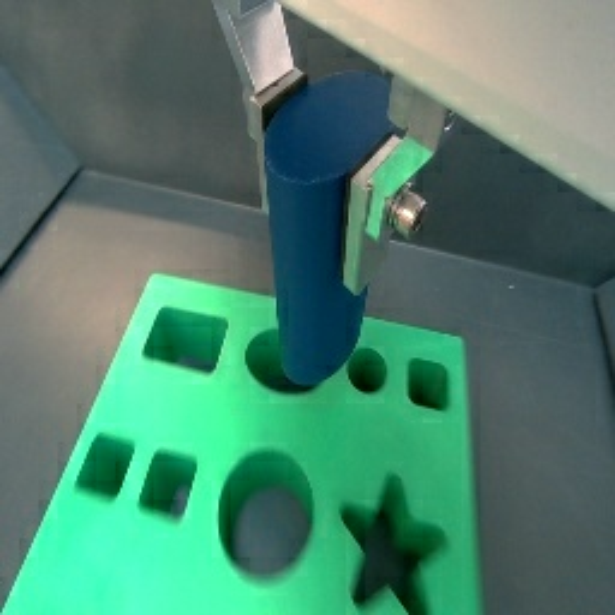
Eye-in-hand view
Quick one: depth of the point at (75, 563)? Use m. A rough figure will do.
0.19

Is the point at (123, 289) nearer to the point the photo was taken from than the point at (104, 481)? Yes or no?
no

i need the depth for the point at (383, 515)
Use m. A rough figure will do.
0.24

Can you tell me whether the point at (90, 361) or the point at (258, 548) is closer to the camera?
point at (258, 548)

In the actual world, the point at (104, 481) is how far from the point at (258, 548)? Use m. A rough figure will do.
0.10

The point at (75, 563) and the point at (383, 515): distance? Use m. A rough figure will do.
0.17

